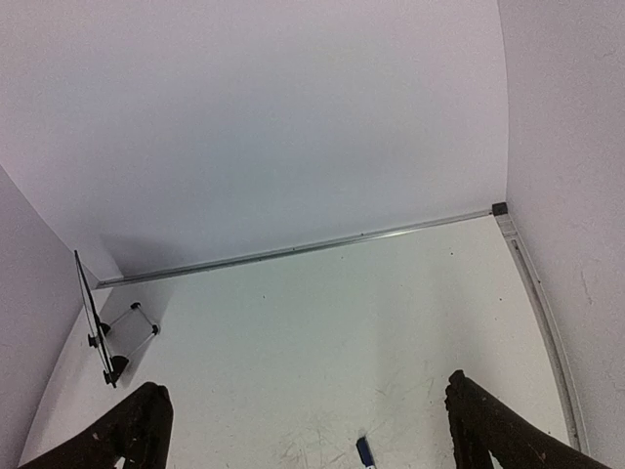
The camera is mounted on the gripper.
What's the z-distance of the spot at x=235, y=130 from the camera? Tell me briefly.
The z-distance from the camera to the spot at x=235, y=130 is 55.9 centimeters.

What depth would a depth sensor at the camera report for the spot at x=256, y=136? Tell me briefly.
The distance from the camera to the spot at x=256, y=136 is 56.4 centimeters.

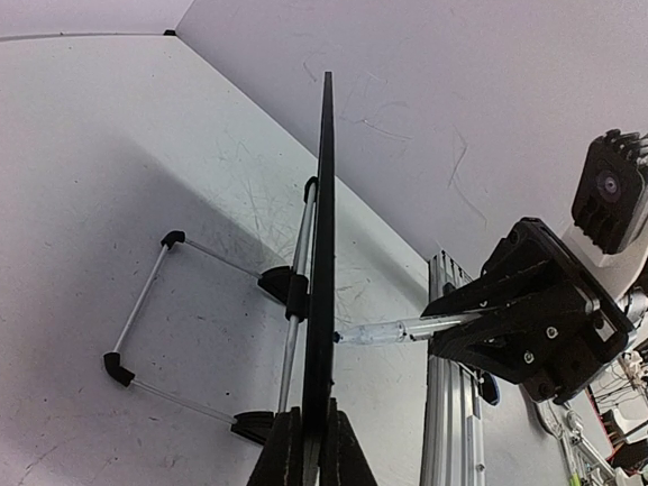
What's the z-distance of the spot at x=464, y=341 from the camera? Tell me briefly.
The z-distance from the camera to the spot at x=464, y=341 is 15.8 centimeters.

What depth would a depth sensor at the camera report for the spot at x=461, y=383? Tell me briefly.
The distance from the camera to the spot at x=461, y=383 is 50.0 centimeters.

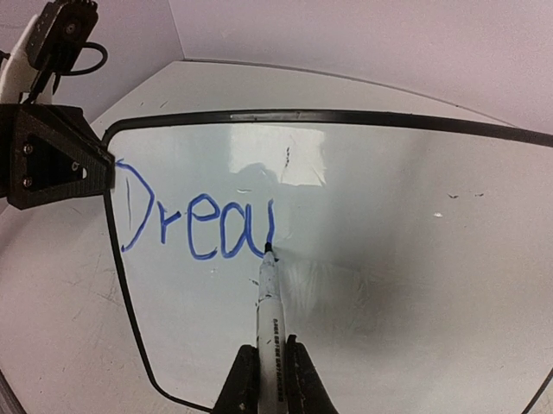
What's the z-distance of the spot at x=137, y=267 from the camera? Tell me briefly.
The z-distance from the camera to the spot at x=137, y=267 is 16.2 centimeters.

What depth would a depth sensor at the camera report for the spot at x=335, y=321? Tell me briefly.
The distance from the camera to the spot at x=335, y=321 is 14.8 centimeters.

